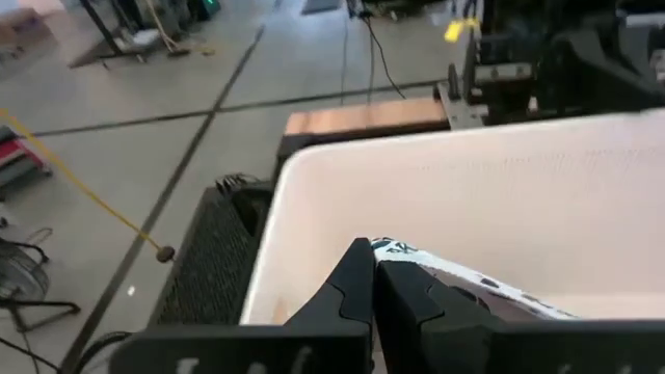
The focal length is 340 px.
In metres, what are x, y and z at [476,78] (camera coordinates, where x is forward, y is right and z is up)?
(0.258, 0.109, 0.086)

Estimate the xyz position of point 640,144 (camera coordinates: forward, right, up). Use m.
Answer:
(0.219, 0.201, 0.030)

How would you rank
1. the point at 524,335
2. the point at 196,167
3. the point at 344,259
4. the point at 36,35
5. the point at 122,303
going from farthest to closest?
1. the point at 36,35
2. the point at 196,167
3. the point at 122,303
4. the point at 344,259
5. the point at 524,335

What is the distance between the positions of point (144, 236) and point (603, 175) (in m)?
1.837

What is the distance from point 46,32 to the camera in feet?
14.402

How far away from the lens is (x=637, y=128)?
0.213 metres

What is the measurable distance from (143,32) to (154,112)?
4.614 ft

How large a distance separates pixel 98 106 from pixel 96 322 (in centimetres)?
208.8

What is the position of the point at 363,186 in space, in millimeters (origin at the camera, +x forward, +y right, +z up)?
(260, 22, 3)

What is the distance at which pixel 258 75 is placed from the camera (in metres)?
2.622

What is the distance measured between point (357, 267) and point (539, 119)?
9.25 inches

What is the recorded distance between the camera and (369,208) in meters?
0.272

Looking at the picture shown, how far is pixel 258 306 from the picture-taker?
168 millimetres

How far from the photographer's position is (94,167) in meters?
2.183

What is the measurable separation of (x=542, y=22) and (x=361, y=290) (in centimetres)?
26.6

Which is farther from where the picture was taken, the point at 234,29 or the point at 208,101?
the point at 234,29

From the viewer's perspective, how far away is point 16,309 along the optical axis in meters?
1.457

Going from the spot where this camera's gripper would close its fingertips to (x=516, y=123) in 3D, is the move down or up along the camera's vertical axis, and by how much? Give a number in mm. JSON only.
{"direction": "up", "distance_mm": 71}

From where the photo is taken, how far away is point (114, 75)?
3133mm

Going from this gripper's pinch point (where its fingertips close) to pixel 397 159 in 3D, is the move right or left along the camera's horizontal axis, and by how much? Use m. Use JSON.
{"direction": "right", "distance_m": 0.035}

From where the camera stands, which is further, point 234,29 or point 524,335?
point 234,29

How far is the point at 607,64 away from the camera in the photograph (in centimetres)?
20.8

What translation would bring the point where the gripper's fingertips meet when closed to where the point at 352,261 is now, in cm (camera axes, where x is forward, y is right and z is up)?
(-2.3, -0.6, 0.1)

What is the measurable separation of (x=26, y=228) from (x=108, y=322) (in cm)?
102.5

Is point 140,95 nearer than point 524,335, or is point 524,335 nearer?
point 524,335

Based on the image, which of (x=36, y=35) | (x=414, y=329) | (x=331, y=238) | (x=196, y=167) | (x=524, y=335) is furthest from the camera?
(x=36, y=35)

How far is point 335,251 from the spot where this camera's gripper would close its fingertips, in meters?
0.155
